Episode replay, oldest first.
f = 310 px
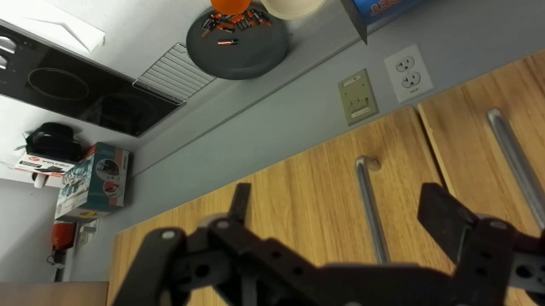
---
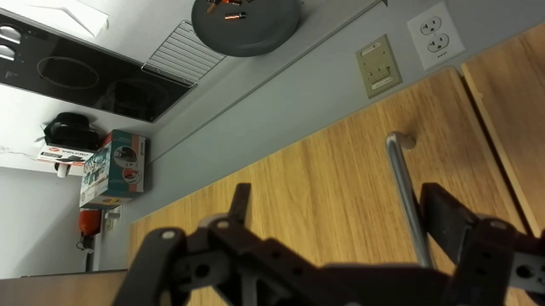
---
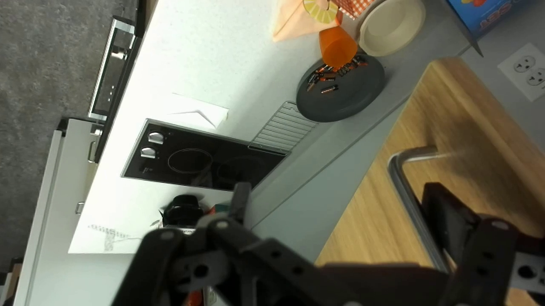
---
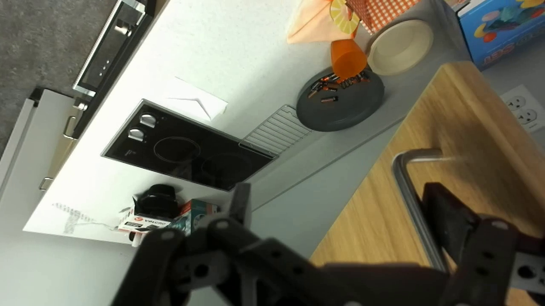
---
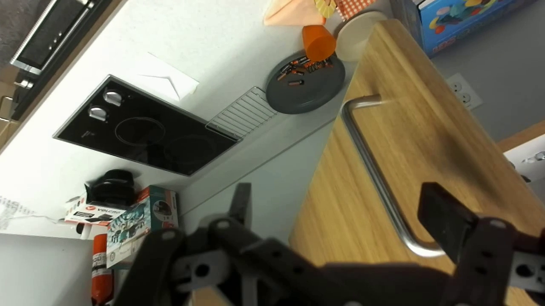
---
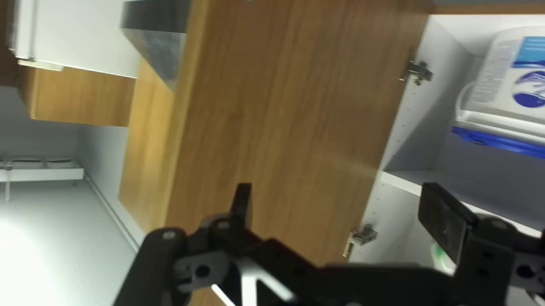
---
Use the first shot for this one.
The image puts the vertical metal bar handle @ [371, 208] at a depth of 20 cm.
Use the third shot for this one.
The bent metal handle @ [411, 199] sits 15 cm from the camera.
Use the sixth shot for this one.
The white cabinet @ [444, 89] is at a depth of 68 cm.
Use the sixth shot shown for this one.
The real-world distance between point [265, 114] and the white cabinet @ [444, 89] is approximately 47 cm.
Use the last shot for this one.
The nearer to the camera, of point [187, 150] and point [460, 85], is point [187, 150].
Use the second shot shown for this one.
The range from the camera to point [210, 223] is 12 cm.
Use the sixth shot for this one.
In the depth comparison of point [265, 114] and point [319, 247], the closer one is point [265, 114].
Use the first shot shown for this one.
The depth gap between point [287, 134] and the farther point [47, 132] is 30 cm.
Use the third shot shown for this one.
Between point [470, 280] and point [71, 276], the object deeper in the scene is point [71, 276].
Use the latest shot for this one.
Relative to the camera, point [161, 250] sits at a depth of 10 cm.
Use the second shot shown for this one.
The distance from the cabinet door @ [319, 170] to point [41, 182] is 177 cm.
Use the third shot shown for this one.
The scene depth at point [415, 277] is 9 cm.
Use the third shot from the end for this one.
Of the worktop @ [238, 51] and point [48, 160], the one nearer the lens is the worktop @ [238, 51].
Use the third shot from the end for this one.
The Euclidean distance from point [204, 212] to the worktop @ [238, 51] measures 83 cm.
